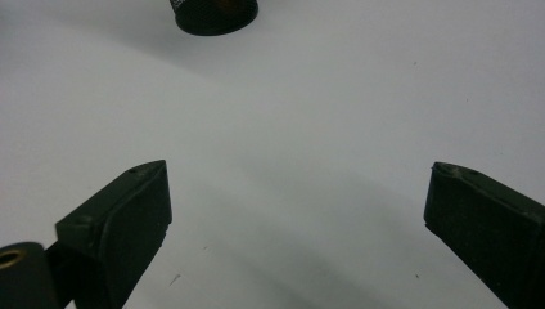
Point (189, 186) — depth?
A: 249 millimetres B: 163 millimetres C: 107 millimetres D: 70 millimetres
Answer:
B
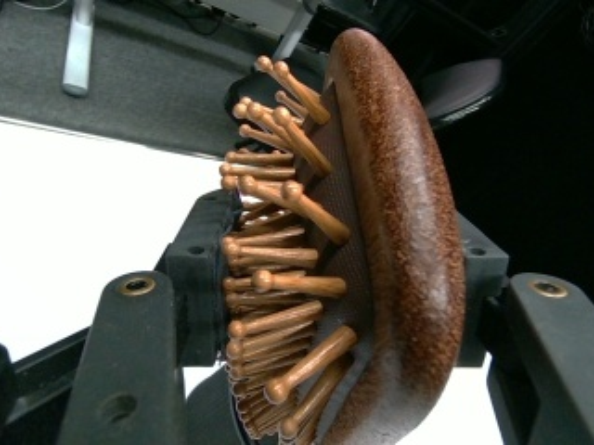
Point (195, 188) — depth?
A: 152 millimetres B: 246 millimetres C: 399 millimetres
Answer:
C
